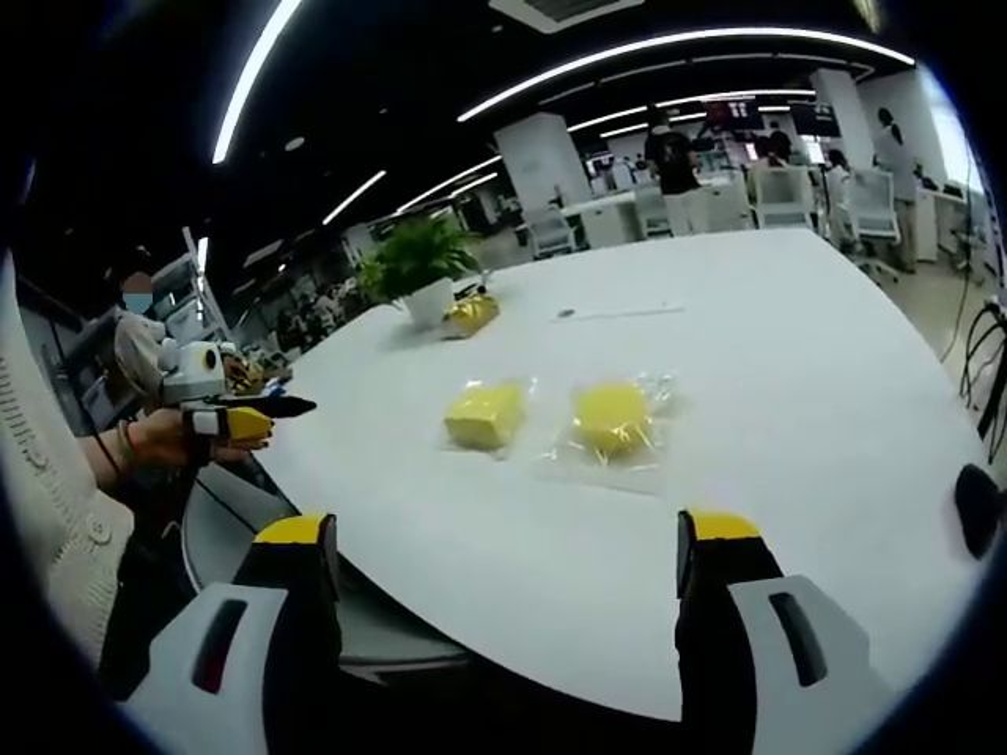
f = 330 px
[request] Quick one: is the pale yellow block at (483,417) under 0.06 m wide?
[reply] no
[request] Tell me how far it is between the potted plant at (414,268) and the pale yellow block at (483,417).
[reply] 0.640 m
[request] How do the pale yellow block at (483,417) and the potted plant compare, which is closer to the camera?
[reply] the pale yellow block
